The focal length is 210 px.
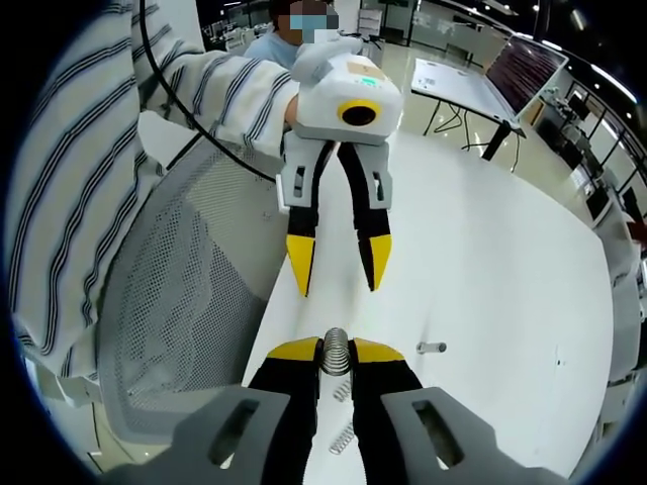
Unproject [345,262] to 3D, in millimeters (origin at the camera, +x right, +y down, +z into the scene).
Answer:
(18, 21, 300)

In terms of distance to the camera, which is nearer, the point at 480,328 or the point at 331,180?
the point at 480,328

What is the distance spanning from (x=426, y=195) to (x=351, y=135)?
0.853 feet

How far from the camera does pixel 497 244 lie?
0.316 m

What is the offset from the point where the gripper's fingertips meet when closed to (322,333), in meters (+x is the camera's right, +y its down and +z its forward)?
(-0.015, 0.048, 0.130)

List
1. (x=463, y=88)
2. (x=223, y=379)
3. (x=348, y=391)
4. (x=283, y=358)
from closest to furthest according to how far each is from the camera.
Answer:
(x=283, y=358), (x=348, y=391), (x=223, y=379), (x=463, y=88)

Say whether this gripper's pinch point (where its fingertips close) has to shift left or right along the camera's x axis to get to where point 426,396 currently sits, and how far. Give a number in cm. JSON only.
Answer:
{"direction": "right", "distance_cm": 2.6}

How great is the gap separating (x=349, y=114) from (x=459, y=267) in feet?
0.932

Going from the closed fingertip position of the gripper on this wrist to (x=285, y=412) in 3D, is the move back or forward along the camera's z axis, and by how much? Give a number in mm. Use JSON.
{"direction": "back", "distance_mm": 77}

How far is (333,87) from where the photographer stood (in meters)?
0.102

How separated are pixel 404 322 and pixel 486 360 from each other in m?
0.158

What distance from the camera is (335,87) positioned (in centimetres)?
10.2

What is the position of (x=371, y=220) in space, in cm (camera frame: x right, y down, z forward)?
(3.2, -2.1, 17.2)

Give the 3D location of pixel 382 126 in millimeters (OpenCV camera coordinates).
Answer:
(37, -87, 135)

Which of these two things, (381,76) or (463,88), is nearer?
(381,76)

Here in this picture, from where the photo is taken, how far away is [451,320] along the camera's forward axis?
25.9 centimetres

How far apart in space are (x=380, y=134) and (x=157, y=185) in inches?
8.83

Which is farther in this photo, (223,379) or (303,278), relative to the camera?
(223,379)

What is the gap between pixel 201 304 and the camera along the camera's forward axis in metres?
0.235

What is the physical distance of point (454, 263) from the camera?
0.980 ft

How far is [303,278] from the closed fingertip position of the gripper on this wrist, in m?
0.060

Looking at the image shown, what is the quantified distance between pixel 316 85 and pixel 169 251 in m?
0.223

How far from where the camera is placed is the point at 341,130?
0.143m

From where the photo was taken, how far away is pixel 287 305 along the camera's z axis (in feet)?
0.891

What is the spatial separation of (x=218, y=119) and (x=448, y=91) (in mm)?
459

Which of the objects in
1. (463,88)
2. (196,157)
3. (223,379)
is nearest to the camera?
(196,157)

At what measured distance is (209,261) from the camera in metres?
0.248
